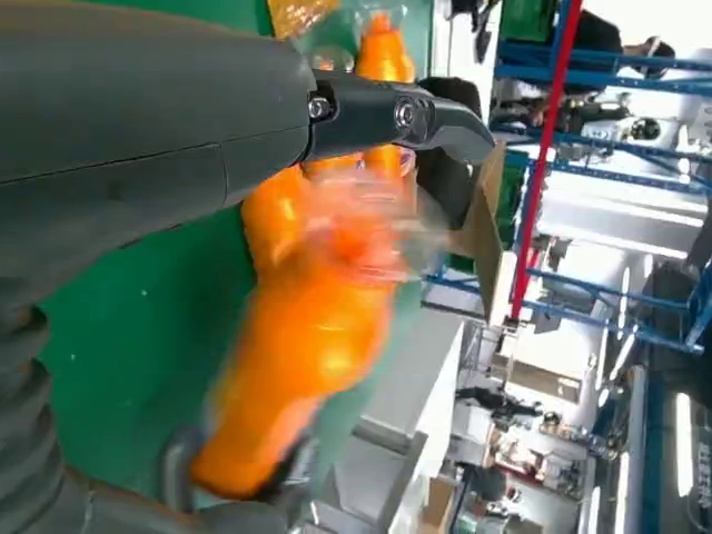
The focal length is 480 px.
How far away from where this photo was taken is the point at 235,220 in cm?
46.9

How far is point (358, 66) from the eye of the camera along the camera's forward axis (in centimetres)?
58.9

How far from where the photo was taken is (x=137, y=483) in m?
0.41

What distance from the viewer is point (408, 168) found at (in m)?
0.67

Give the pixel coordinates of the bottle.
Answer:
[322, 322]

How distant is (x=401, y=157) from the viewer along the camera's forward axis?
647 millimetres

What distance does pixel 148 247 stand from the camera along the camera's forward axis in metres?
0.37

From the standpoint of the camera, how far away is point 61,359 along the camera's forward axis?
1.051 feet

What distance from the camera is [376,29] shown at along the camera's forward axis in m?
0.57
